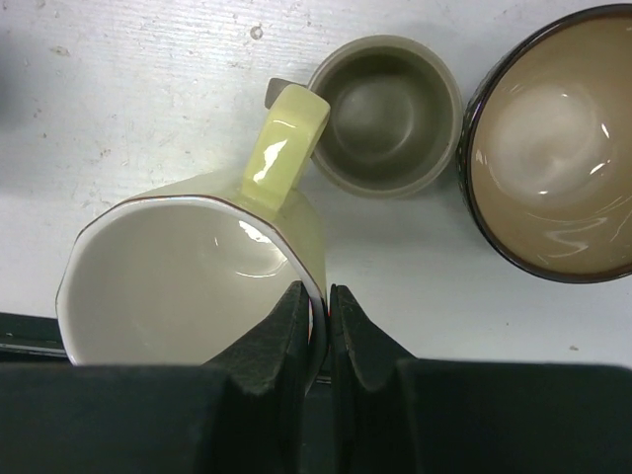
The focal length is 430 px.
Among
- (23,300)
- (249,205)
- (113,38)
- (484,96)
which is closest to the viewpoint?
(249,205)

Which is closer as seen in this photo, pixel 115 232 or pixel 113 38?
pixel 115 232

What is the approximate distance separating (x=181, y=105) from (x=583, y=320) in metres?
0.266

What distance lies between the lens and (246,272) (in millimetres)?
194

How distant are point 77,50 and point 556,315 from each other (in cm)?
30.8

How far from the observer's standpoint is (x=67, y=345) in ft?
0.443

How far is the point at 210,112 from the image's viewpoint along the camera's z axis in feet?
0.754

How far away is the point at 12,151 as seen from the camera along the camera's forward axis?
0.240 metres

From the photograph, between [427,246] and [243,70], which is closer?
[243,70]

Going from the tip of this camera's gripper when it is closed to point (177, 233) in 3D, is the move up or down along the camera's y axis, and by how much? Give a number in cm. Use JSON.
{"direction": "up", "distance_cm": 1.9}

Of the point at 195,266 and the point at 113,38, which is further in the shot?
the point at 113,38

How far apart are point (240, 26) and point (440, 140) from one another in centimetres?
11.7

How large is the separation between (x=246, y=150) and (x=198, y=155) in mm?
26

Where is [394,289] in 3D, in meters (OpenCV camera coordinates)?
(0.047, 0.031, 0.255)

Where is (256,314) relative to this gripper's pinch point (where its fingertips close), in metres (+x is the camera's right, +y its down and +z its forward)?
(-0.027, 0.016, 0.038)

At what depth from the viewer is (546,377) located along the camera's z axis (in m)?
0.032

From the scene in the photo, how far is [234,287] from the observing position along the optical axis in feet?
0.628

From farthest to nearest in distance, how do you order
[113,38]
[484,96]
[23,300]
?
1. [23,300]
2. [113,38]
3. [484,96]

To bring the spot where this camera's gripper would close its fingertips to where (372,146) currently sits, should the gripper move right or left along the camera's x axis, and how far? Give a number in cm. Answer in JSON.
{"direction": "right", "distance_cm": 2.9}

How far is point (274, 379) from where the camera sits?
0.064 meters

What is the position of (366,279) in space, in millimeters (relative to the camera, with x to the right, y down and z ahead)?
(30, 25, 254)

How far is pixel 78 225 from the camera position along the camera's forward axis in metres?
0.251

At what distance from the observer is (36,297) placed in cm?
26.5

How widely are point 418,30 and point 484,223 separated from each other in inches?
4.20

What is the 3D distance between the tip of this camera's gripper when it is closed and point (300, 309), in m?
0.034

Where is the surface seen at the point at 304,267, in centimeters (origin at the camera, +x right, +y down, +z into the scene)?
(-0.3, 0.9, 12.3)
